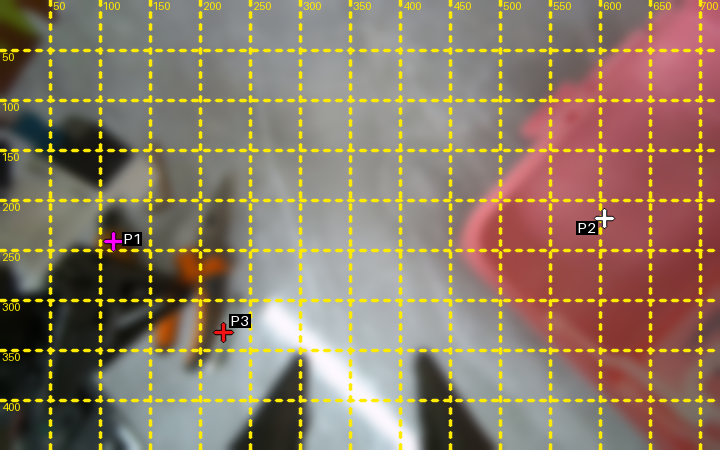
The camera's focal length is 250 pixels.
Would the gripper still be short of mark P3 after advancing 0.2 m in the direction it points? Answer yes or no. No
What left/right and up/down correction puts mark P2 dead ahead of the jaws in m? right 0.188; up 0.005
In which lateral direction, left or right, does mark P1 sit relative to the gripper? left
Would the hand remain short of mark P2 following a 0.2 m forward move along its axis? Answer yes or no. No
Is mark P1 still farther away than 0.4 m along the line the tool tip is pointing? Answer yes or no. No
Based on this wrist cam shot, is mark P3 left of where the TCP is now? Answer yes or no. Yes
